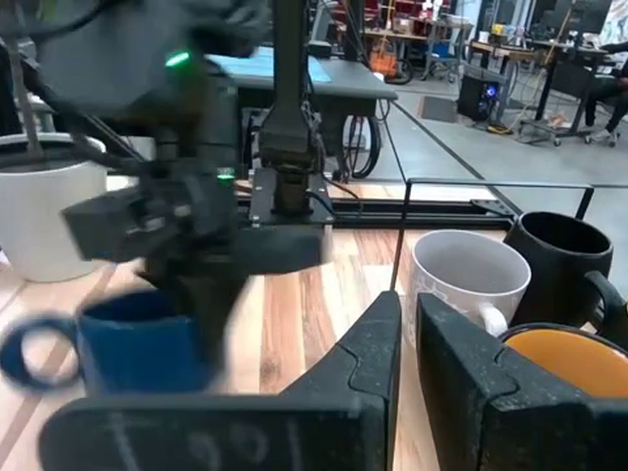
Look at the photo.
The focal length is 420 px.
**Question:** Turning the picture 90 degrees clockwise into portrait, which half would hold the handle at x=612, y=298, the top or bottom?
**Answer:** Bottom

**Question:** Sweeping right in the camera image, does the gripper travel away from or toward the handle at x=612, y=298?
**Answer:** Toward

